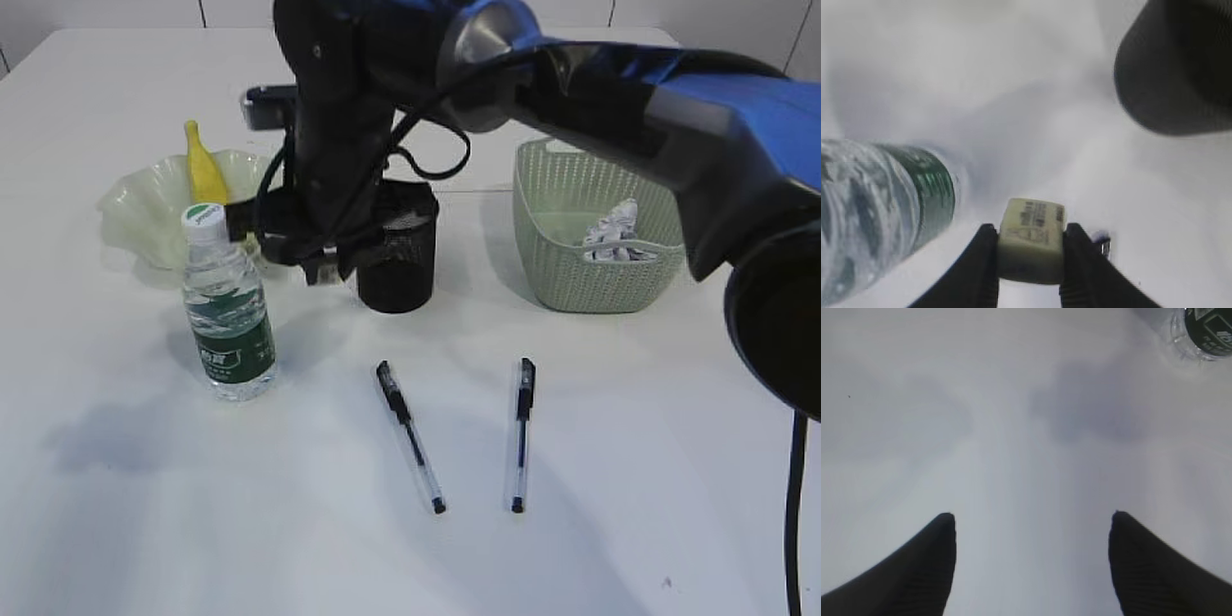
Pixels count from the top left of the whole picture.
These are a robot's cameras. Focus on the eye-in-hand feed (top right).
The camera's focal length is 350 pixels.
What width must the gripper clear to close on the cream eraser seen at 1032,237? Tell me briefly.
Around 0.019m, I'd say.
